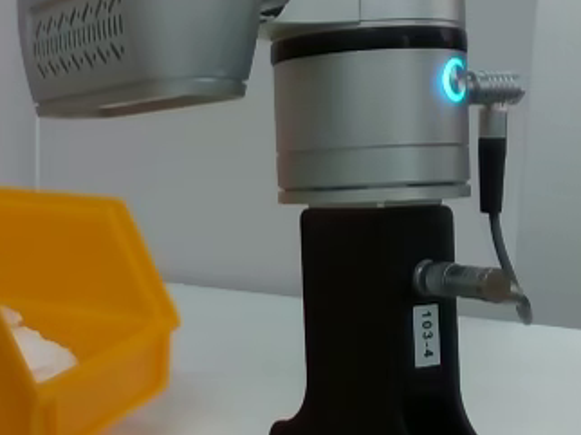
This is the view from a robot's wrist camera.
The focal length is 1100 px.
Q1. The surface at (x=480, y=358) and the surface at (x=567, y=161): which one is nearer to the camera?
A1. The surface at (x=480, y=358).

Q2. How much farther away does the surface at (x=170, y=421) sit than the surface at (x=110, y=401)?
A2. 9.0 cm.

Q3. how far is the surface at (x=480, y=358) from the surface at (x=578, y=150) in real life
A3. 181.5 cm.

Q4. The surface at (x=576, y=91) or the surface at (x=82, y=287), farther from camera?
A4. The surface at (x=576, y=91).

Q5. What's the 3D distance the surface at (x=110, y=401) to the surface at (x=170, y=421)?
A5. 9.5 cm.

